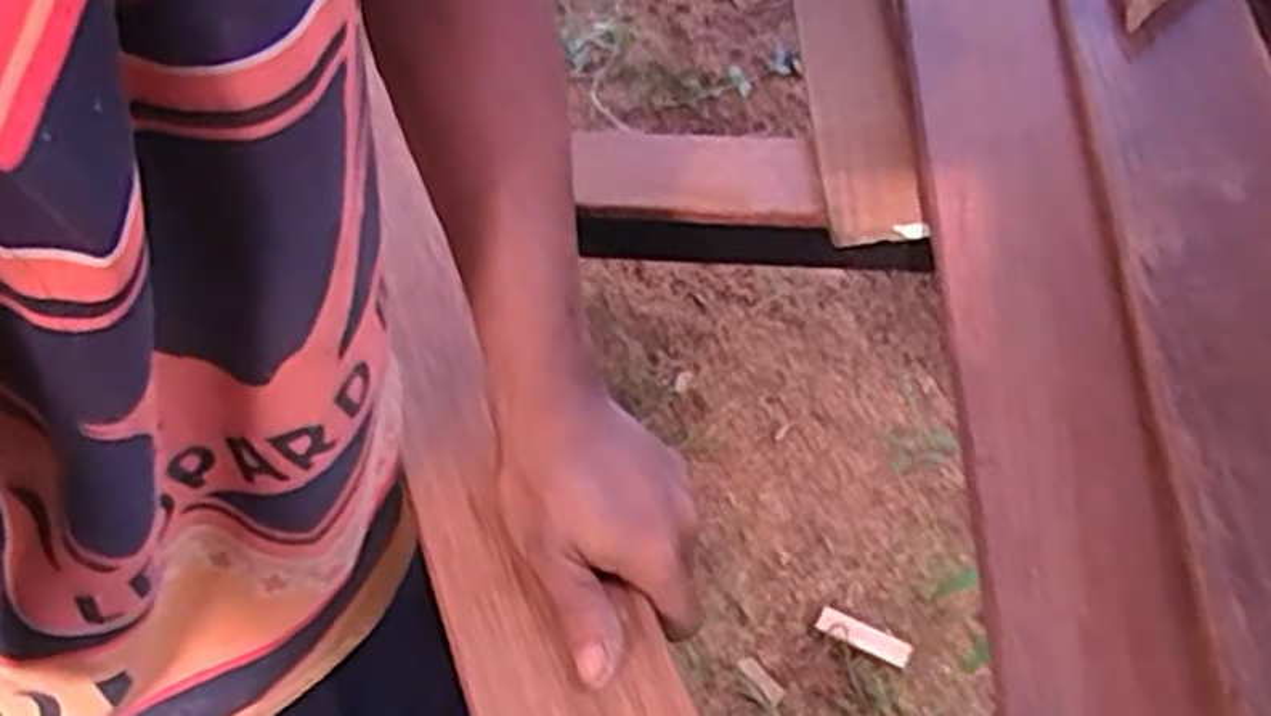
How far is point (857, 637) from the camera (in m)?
1.29
